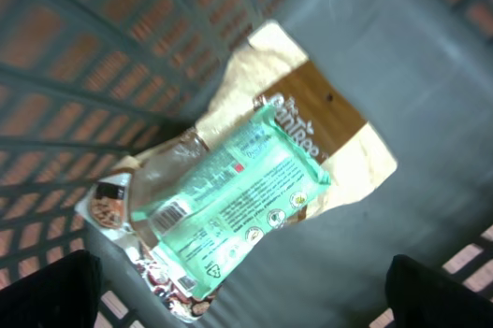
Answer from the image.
### Which gripper-frame move puts the fingers right at the grey basket at pixel [446, 113]?
right: 0.162 meters, up: 0.001 meters, forward: 0.159 meters

### Does the brown-and-cream packet at pixel [333, 122] appear on the left or right relative to the tool tip?
right

### Is the gripper going to be short of the brown-and-cream packet at pixel [333, 122] even after moving 0.19 meters in the direction it points? Return a boolean.
false

### Tell me the along-axis distance from the gripper's tips to the mint-green packet at pixel [231, 202].
0.104 meters

